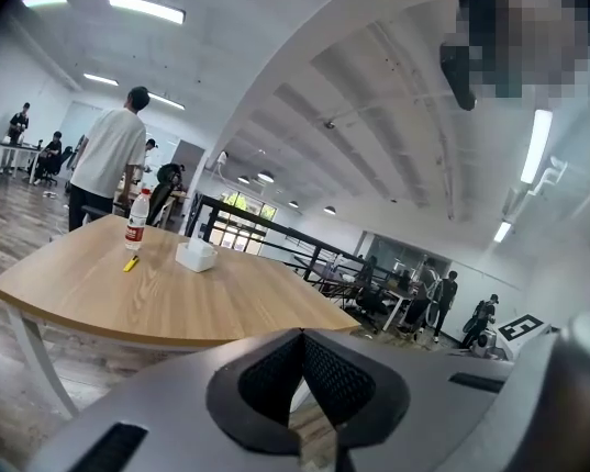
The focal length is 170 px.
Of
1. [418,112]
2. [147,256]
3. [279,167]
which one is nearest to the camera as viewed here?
[147,256]

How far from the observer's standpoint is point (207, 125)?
4.246 m

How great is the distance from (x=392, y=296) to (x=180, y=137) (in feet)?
22.470

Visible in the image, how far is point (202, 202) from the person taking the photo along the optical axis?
4.315 feet

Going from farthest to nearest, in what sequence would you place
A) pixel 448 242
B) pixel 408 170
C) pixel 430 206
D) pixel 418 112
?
pixel 430 206 > pixel 448 242 > pixel 408 170 > pixel 418 112

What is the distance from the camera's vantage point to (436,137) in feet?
6.922

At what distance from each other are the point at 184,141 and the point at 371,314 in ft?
21.352

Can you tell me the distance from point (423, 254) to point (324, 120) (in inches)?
191.46

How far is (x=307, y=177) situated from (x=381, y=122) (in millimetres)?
3576

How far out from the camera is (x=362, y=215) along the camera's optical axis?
5587mm

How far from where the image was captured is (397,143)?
9.387 ft

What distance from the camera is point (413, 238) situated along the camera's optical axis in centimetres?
460.9

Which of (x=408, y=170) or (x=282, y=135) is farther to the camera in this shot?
(x=282, y=135)

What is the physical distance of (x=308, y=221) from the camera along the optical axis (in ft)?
19.538

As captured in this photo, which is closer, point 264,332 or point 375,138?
point 264,332

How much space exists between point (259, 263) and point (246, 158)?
19.291 ft

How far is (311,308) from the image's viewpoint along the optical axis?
0.668m

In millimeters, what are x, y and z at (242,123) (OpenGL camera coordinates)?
(-849, 1808, -2353)

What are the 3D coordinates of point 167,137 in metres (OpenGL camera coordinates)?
(-3.692, 2.897, -3.821)

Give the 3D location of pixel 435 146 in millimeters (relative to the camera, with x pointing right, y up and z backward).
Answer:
(2567, 1717, -2312)

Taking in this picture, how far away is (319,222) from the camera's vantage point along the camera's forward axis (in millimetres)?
5927

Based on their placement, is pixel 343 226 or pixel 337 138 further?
pixel 343 226

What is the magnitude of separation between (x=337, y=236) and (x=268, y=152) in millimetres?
3691
